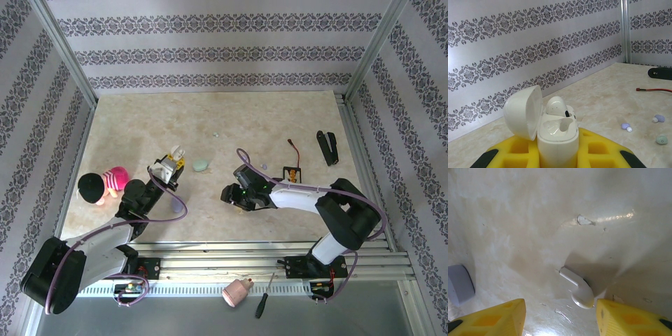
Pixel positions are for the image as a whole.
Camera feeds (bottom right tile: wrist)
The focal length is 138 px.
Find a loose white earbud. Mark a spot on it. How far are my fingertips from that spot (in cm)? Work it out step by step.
Where the fingertips would meet: at (561, 305), depth: about 9.3 cm
Loose white earbud: at (580, 291), depth: about 9.2 cm
Ahead = object depth - fingertip depth = 9.2 - 9.3 = -0.1 cm
Right of the fingertips: about 1.3 cm
Down from the fingertips: about -1.0 cm
Straight-line distance = sqrt(ahead^2 + right^2 + down^2) = sqrt((-0.1)^2 + 1.3^2 + (-1.0)^2) = 1.6 cm
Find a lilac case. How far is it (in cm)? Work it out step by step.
Location: (460, 283)
Edges: (461, 264), (461, 303)
Apparent size = 303 - 264 = 39 px
Physical size: about 5.6 cm
Distance = focal length * physical size / apparent size = 138 * 5.6 / 39 = 19.8 cm
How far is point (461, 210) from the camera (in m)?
0.163
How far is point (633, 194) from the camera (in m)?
0.067
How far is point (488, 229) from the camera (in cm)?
14.4
